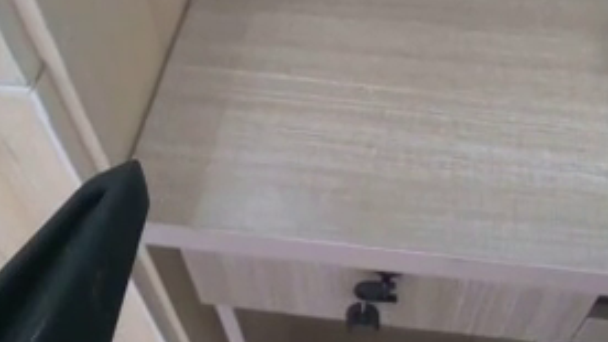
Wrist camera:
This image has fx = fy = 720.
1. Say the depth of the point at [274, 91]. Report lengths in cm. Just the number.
50.0
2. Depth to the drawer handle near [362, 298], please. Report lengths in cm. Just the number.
47.5
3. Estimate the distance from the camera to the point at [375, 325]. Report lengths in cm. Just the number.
49.1
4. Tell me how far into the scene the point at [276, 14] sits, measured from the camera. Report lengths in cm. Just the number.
54.5
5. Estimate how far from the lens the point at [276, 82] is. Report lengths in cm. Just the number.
50.4
